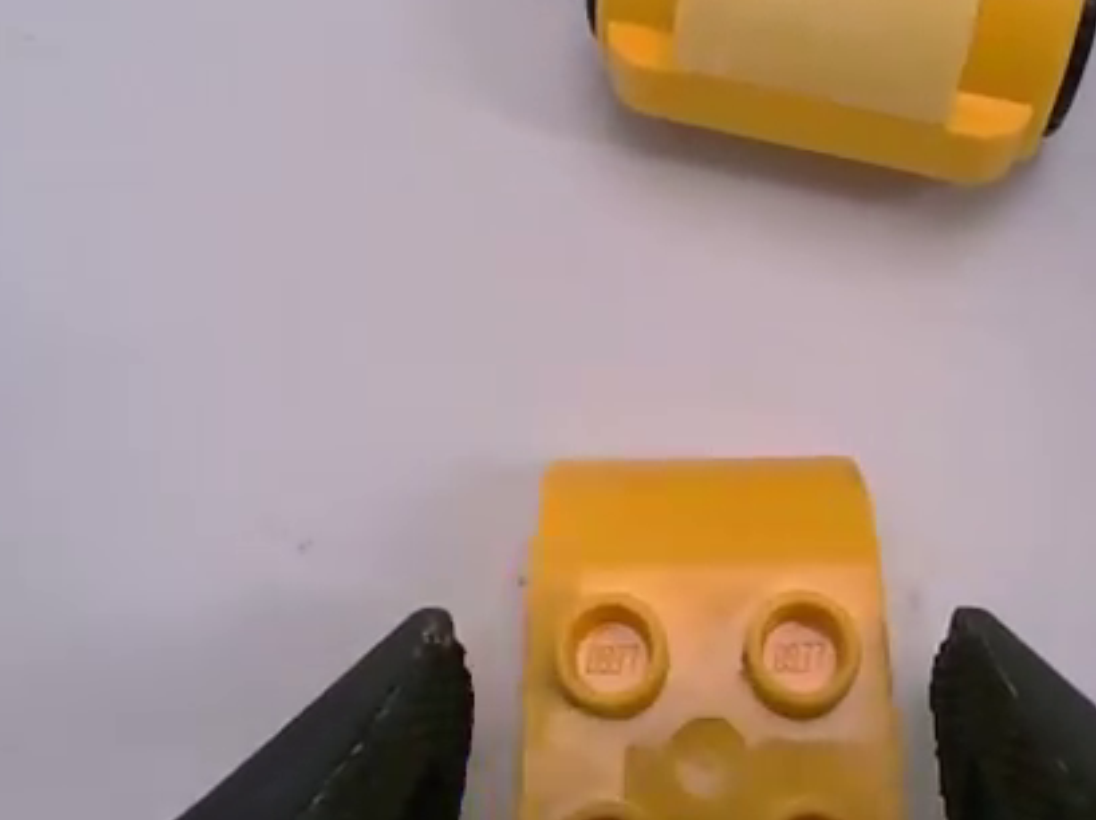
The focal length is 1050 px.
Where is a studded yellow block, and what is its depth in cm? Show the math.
Position in the image: (711, 732)
Edge pixels: (523, 691), (891, 691)
Apparent span = 891 - 523 = 368 px
Physical span ~ 3.0 cm
Depth = focal length * physical span / apparent span = 1050 * 3.0 / 368 = 8.6 cm
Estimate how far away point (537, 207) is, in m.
0.137
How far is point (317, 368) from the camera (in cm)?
12.6
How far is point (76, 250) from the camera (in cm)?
13.5
